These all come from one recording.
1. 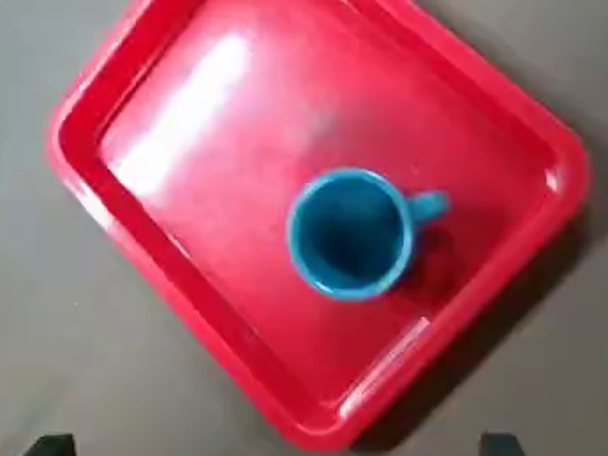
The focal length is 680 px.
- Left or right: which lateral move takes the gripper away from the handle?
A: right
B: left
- B
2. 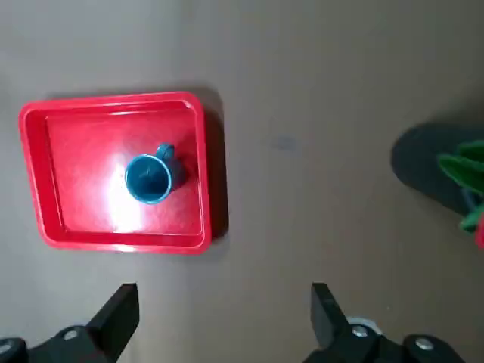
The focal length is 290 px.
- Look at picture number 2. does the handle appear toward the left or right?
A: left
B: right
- A
